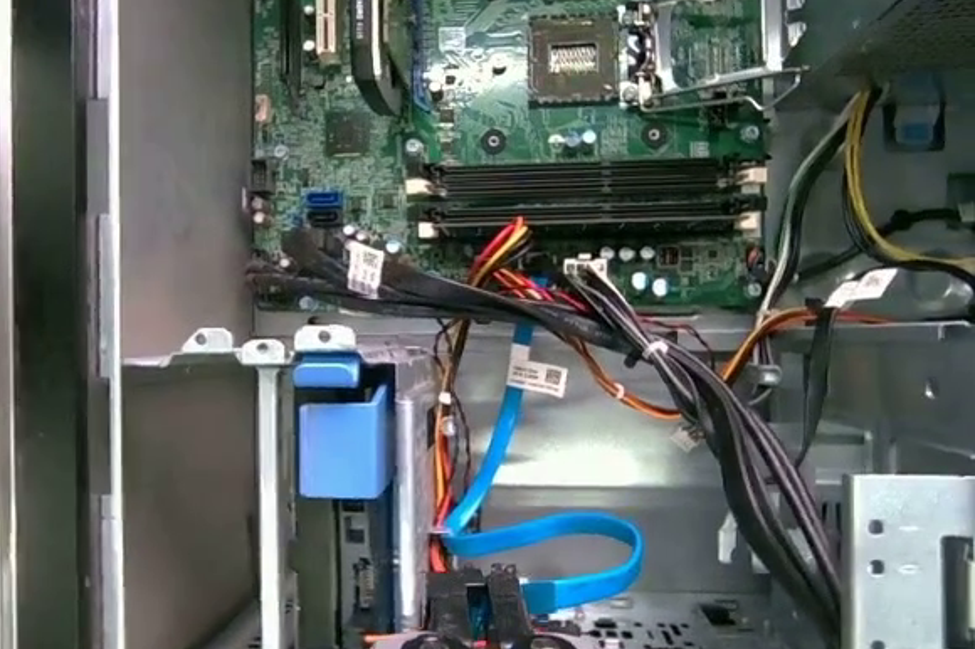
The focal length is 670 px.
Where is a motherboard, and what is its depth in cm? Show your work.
Pixel: (461, 79)
Edges: (256, 120), (764, 120)
Size in the image = 764 - 256 = 508 px
Actual size: about 24.1 cm
Depth = focal length * actual size / size in the image = 670 * 24.1 / 508 = 31.8 cm
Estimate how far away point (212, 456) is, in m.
0.291
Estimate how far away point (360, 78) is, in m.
0.260
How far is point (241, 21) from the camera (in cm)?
32.2
